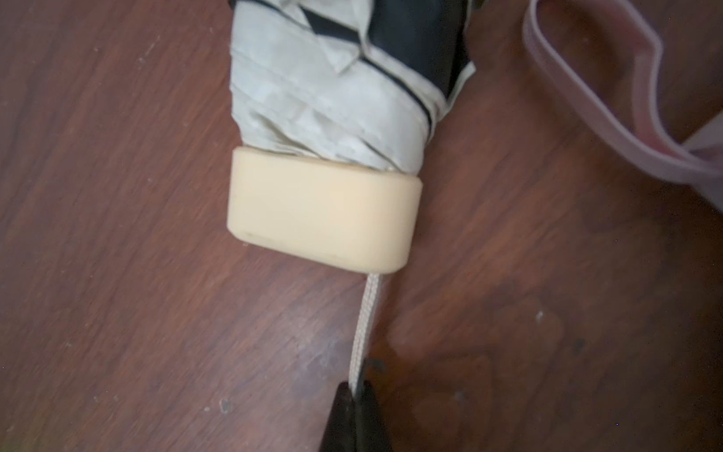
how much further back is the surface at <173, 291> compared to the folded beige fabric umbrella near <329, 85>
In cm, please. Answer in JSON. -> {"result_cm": 4.6}
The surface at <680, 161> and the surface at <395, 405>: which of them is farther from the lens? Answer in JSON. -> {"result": "surface at <395, 405>"}
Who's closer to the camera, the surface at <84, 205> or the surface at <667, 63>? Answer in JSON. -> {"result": "surface at <667, 63>"}
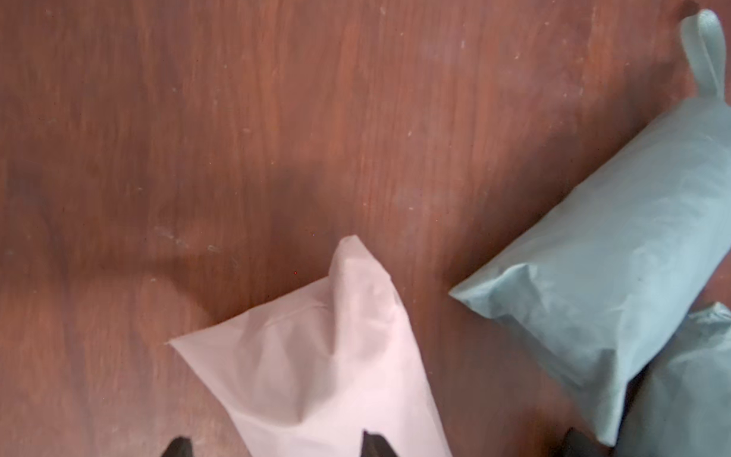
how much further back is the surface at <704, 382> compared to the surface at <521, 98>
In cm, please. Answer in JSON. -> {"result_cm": 6.5}
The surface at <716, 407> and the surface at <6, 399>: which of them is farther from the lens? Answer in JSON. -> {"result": "surface at <716, 407>"}
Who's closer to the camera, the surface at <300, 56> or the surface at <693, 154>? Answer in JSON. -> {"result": "surface at <300, 56>"}
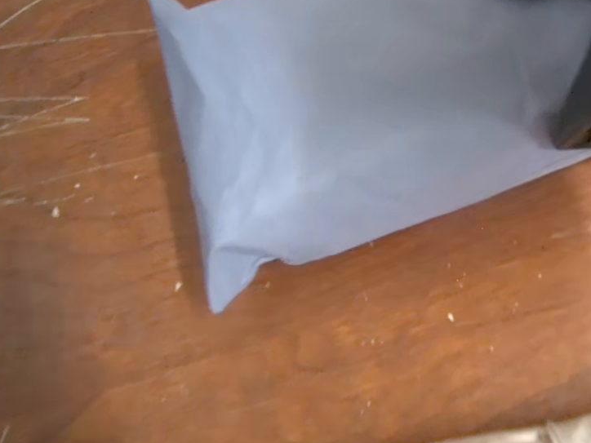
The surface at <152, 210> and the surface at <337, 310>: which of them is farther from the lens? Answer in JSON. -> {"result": "surface at <152, 210>"}
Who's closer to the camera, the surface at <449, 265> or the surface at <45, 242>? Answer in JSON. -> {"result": "surface at <449, 265>"}
